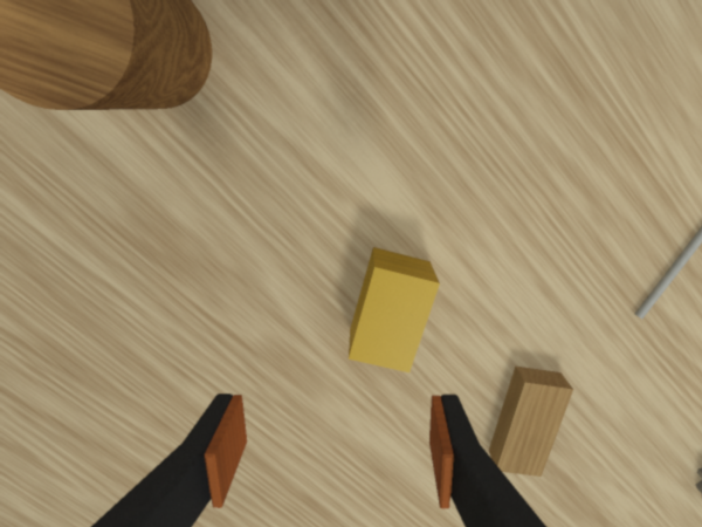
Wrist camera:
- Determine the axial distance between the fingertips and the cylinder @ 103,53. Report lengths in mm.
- 31 mm along the approach axis.
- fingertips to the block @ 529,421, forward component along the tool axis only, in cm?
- 8.8 cm.
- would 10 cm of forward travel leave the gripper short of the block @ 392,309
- No
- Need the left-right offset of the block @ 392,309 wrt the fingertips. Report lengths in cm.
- 1.7 cm right, more or less.
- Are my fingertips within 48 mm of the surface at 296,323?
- No
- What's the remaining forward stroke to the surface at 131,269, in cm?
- 9.9 cm more.
